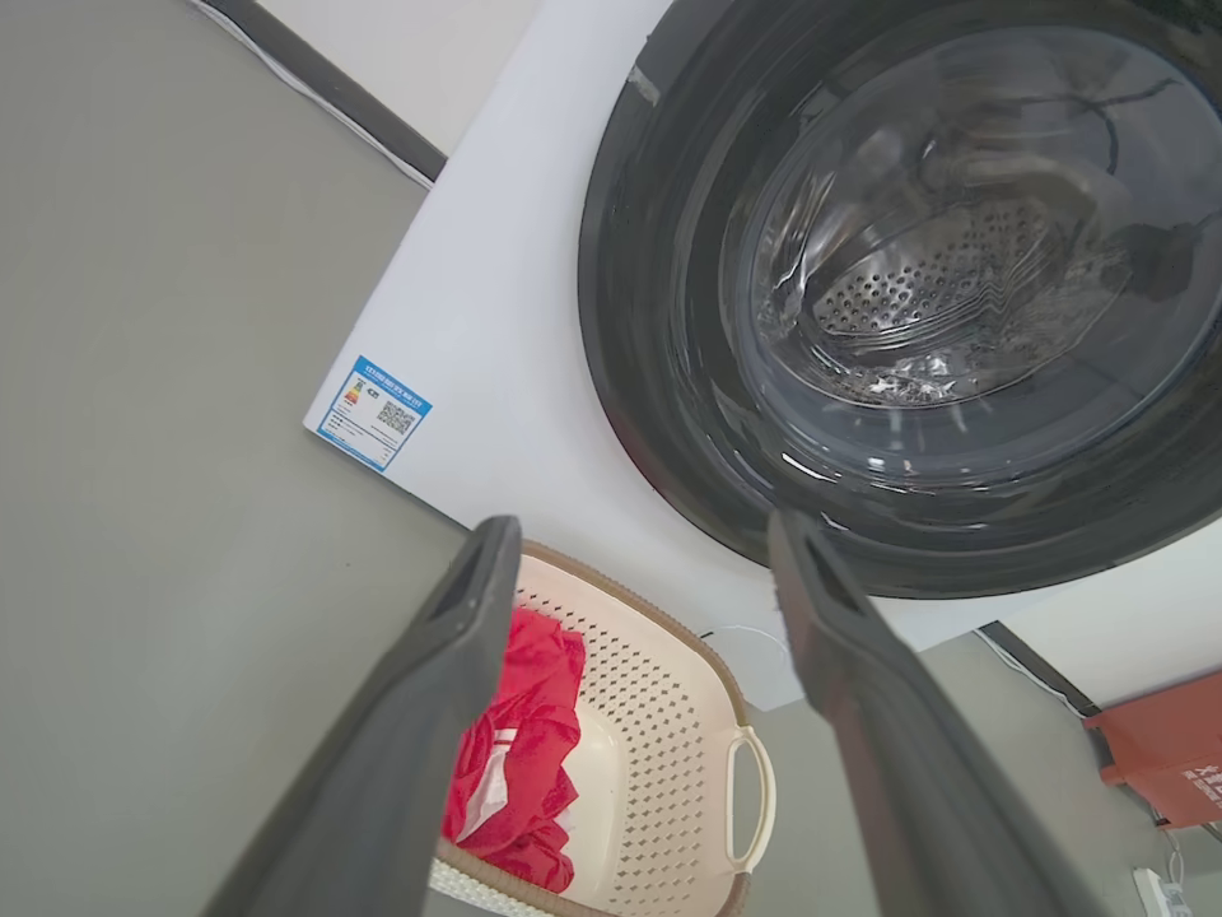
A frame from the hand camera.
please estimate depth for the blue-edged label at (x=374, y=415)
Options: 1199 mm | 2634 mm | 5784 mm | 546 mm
546 mm
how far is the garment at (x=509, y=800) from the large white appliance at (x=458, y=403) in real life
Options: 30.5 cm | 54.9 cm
30.5 cm
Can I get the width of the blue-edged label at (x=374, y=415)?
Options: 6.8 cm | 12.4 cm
6.8 cm
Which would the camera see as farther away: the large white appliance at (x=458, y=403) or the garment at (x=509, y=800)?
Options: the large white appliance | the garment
the large white appliance
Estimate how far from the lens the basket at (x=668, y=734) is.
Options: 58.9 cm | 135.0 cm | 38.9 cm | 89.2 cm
58.9 cm
